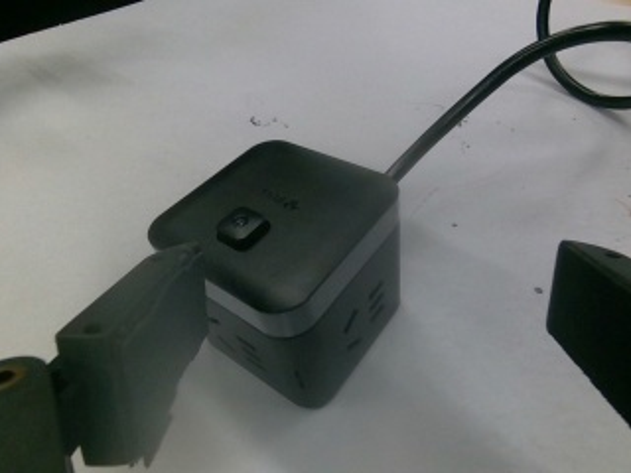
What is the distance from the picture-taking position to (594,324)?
0.079 metres

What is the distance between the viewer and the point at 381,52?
1.085ft

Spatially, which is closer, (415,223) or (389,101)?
(415,223)

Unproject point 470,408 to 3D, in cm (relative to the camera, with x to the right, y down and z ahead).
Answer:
(5.0, 5.5, 13.4)

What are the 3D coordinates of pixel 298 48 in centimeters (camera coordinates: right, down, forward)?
(-1.4, -15.7, 35.8)

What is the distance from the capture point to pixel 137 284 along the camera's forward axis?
0.259 feet

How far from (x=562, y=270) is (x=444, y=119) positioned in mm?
110

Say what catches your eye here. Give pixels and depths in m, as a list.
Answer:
- cube (292,259): 0.113 m

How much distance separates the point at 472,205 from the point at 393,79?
0.139 meters

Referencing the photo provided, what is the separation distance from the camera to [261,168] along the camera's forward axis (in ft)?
0.468

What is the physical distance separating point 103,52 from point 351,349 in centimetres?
40.4

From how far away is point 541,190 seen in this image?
7.81 inches

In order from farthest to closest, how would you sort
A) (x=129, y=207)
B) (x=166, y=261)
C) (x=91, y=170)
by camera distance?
(x=91, y=170)
(x=129, y=207)
(x=166, y=261)

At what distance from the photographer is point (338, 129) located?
261 mm

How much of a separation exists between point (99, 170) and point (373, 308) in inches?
8.02

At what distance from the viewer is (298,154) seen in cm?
14.6

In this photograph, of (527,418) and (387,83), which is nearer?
(527,418)

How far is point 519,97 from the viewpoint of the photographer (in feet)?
0.848
